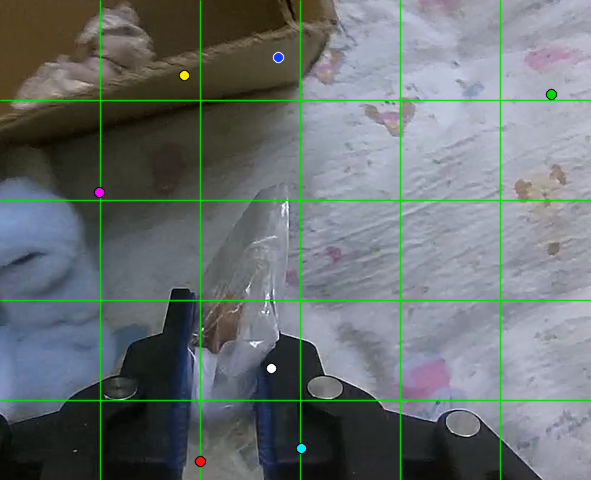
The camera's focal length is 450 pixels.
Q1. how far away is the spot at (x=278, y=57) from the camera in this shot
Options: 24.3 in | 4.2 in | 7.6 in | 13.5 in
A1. 4.2 in

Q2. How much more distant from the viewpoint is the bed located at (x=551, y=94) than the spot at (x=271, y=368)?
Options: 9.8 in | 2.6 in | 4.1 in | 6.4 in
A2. 2.6 in

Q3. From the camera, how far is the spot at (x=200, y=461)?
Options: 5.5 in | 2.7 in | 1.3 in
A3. 5.5 in

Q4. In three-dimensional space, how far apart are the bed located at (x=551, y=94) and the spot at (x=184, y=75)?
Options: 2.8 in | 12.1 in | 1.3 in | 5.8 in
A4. 5.8 in

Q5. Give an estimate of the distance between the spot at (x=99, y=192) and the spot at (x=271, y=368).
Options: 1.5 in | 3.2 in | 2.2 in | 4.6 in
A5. 4.6 in

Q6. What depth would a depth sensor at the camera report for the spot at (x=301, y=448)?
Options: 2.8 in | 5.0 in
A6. 2.8 in

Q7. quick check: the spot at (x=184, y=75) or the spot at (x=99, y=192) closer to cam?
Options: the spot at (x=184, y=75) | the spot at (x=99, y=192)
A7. the spot at (x=184, y=75)

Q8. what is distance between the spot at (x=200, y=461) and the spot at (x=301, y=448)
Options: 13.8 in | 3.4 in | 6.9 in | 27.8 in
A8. 3.4 in

